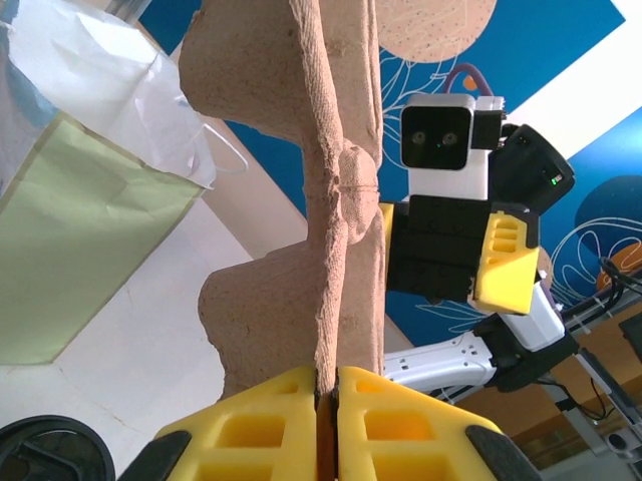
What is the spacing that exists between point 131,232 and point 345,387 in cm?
25.8

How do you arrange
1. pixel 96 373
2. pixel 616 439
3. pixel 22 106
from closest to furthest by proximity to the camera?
pixel 22 106
pixel 96 373
pixel 616 439

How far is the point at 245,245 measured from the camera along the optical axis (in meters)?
0.859

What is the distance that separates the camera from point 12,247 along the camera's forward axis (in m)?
0.258

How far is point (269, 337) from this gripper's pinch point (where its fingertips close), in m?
0.021

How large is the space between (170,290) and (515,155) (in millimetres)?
480

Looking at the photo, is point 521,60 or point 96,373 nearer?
point 96,373

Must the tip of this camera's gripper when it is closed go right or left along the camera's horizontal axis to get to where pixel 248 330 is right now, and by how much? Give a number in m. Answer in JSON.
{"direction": "left", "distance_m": 0.022}

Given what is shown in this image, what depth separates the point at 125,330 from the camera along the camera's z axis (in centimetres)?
47.6

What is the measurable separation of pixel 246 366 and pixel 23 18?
14.92 inches

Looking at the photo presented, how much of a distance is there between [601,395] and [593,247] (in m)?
0.282

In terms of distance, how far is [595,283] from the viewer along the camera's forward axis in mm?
712

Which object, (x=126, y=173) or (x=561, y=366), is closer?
(x=126, y=173)

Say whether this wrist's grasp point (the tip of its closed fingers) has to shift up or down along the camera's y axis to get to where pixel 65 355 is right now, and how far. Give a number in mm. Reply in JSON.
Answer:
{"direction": "down", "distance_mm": 84}

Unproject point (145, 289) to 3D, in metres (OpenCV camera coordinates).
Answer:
(-0.241, 0.068, 0.540)

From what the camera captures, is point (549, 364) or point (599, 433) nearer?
point (549, 364)

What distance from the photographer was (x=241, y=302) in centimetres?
10.9

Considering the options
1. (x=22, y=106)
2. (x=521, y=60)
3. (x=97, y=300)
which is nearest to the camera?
(x=22, y=106)

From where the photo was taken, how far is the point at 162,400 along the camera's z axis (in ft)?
1.489

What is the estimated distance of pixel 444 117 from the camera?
229 mm

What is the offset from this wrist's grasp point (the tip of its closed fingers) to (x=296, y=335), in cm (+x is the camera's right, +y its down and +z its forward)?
(-0.8, -1.1, 0.6)

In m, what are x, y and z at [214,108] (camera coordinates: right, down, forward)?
(-0.030, -0.037, 0.111)

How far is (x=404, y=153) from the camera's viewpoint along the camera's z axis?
0.249 meters

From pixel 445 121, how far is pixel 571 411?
767mm

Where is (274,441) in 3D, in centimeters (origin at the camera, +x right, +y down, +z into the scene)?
(-0.8, 3.5, 6.8)

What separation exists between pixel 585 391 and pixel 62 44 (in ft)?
3.136

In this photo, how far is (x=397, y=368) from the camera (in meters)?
0.513
